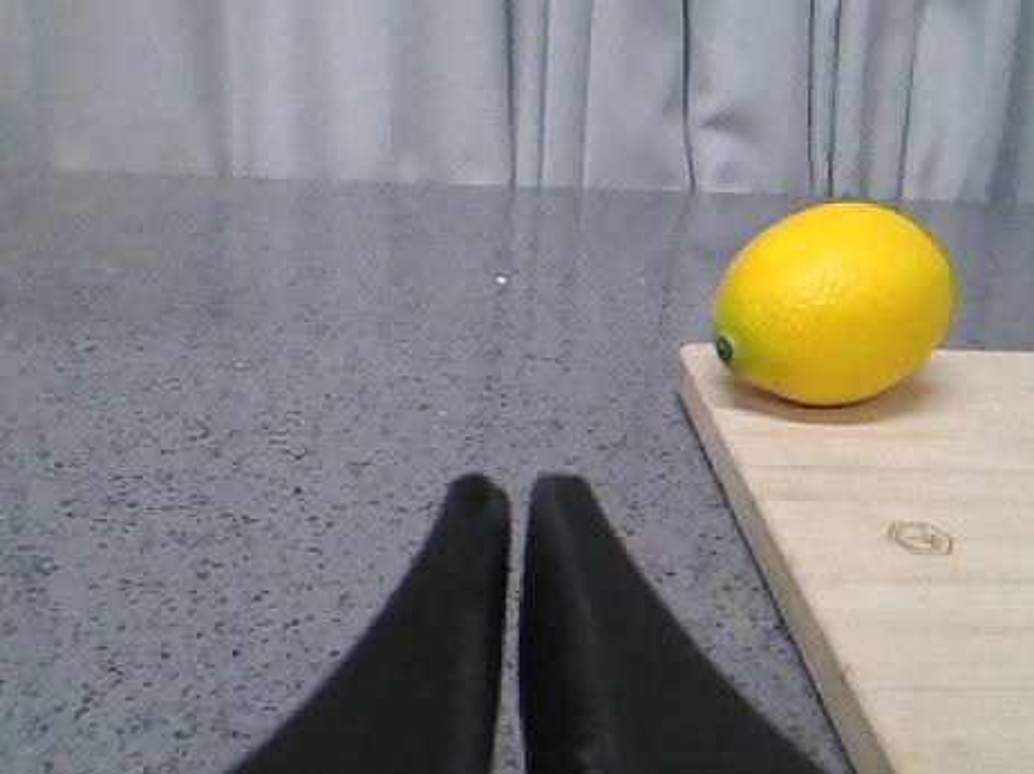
Input: will need to grip the lemon @ (833, 303), how wide is it
A. 141 millimetres B. 79 millimetres C. 44 millimetres D. 25 millimetres
Output: B
